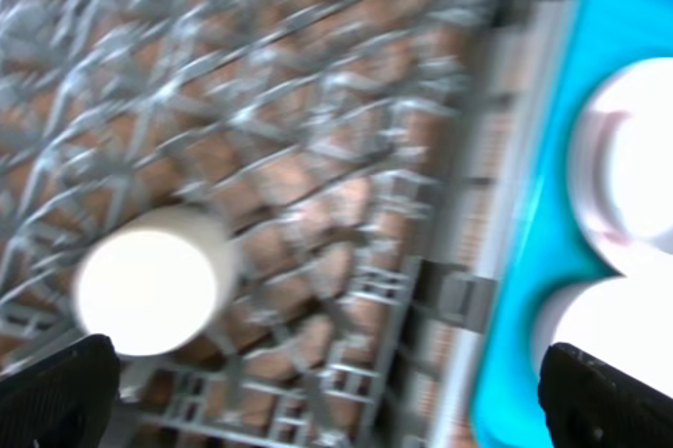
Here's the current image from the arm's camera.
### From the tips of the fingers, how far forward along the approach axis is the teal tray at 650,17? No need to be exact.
approximately 0.33 m

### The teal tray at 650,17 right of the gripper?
yes

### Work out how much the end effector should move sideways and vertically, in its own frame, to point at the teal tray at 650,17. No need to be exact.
0.27 m to the right, 0.05 m up

